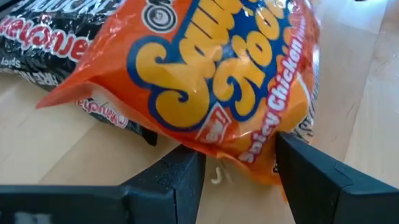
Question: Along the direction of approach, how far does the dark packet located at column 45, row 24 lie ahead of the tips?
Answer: 42 mm in the pointing direction.

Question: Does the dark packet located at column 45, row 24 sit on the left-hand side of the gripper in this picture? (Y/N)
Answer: Y

